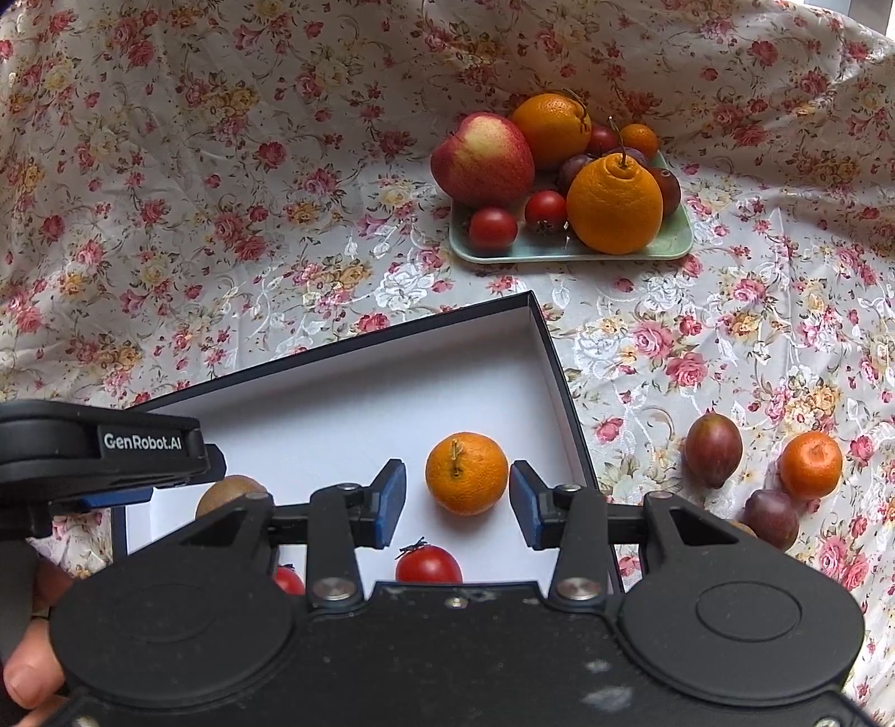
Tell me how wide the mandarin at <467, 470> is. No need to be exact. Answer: roughly 40 mm
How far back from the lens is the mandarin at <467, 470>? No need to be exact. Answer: Roughly 195 mm from the viewpoint.
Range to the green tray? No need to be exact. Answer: Maybe 277 mm.
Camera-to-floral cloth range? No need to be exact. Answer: 300 mm, roughly.
